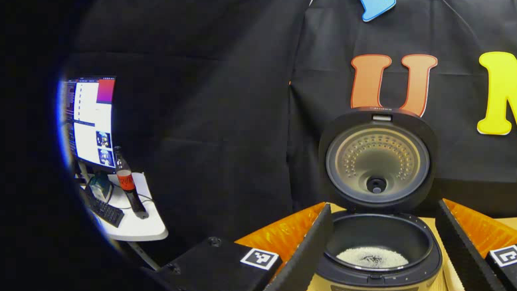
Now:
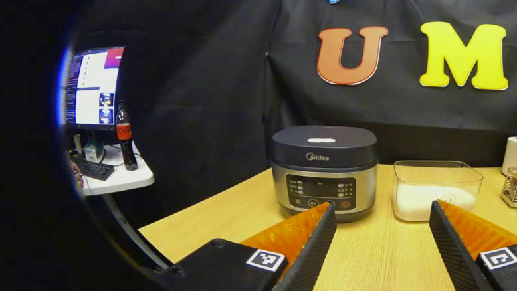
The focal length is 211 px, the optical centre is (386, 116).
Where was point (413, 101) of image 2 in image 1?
[468, 152]
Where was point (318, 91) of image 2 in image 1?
hidden
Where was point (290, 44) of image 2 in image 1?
[317, 72]
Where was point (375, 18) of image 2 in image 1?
[420, 43]
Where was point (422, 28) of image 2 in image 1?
[481, 59]
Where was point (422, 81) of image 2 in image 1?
[480, 127]
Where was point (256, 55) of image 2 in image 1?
[277, 83]
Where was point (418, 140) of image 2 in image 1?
[469, 194]
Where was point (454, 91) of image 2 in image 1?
[515, 139]
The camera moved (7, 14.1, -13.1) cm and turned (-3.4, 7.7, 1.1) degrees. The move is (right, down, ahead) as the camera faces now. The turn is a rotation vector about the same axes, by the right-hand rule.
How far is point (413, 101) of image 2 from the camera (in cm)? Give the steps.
Match in image 1: (468, 152)
Lens distortion: too large to triangulate
Estimated depth ≈ 76.6 cm
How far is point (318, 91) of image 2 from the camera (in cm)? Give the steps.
Match in image 1: hidden, so can't triangulate
Estimated depth ≈ 82.7 cm
